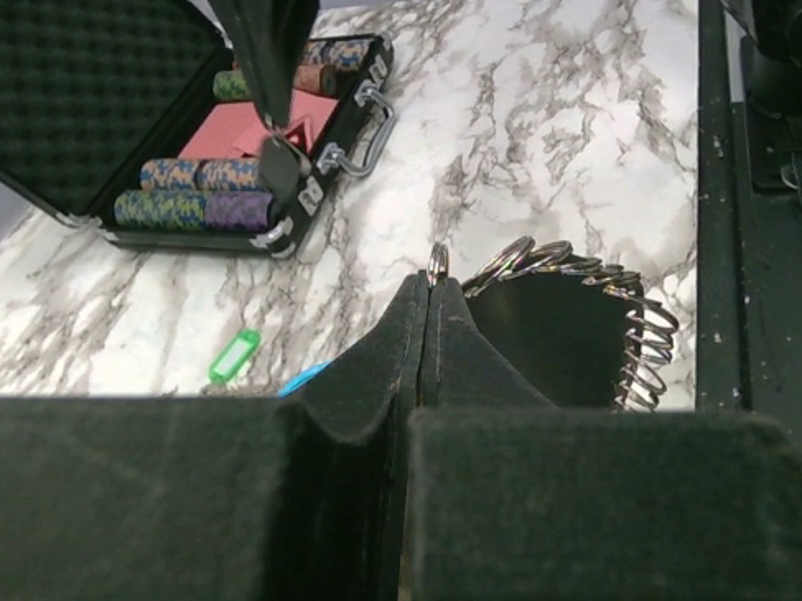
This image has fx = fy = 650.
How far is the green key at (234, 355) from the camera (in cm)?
47.5
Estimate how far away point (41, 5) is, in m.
0.62
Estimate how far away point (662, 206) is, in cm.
49.8
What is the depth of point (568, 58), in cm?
65.8
